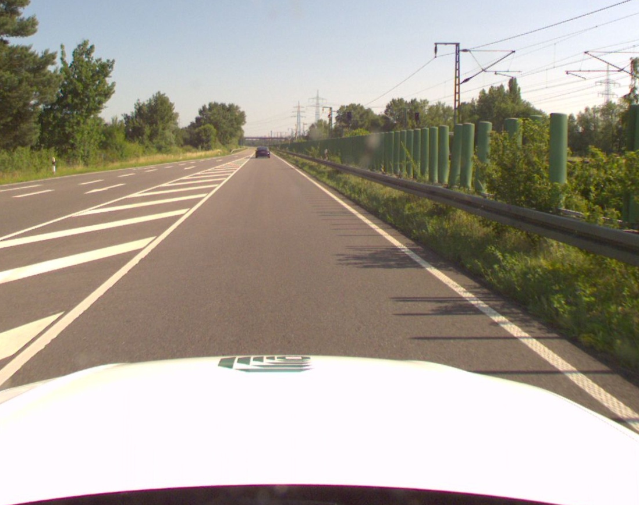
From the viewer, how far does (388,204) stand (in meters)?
13.1

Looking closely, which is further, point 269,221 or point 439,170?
point 439,170

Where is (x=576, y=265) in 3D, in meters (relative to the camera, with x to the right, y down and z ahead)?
(2.89, 0.09, 6.95)

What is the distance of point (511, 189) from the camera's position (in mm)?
7946

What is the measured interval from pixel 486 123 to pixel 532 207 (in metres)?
2.57

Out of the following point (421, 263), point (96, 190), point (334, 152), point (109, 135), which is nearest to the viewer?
point (421, 263)

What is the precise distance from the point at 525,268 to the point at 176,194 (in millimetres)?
12901

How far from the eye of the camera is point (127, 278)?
6508 millimetres

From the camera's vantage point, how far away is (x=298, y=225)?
427 inches

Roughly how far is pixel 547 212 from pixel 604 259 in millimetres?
1516

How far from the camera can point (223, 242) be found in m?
8.93

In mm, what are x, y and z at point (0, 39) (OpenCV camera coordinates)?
(-18391, -11928, 29217)

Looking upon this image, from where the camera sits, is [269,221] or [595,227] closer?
[595,227]

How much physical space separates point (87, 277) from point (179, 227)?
4075 millimetres

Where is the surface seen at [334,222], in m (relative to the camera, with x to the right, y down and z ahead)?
(0.27, -0.61, 11.25)

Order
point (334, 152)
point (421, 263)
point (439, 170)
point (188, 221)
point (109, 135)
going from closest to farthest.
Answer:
1. point (421, 263)
2. point (188, 221)
3. point (439, 170)
4. point (334, 152)
5. point (109, 135)

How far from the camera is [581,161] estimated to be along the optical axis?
7.74m

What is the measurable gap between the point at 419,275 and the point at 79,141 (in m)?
37.3

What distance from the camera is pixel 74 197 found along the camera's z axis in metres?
16.9

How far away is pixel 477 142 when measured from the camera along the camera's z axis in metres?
9.99

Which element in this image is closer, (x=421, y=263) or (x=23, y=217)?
(x=421, y=263)

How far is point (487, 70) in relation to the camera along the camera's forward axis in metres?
35.3

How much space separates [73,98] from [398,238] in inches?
1365
